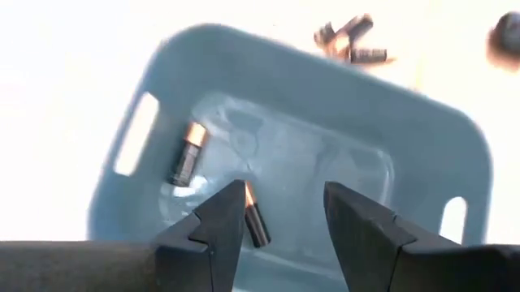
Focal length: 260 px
If I want to set a napkin beside the dark copper-tipped battery at x=181, y=170 on the side facing the dark cylindrical battery at x=361, y=56, which side of the dark copper-tipped battery at x=181, y=170 is that in the image, right or left?
A) left
B) right

B) right

Would a rule saying the gripper must be to the right of the dark cylindrical battery at x=361, y=56, in the camera's view, be satisfied?
A) no
B) yes

A) no

If the image were displayed upside down on a monitor, which of the dark copper-tipped battery at x=181, y=170 or the dark cylindrical battery at x=361, y=56 would a viewer see further up the screen?
A) the dark copper-tipped battery
B) the dark cylindrical battery

A) the dark copper-tipped battery

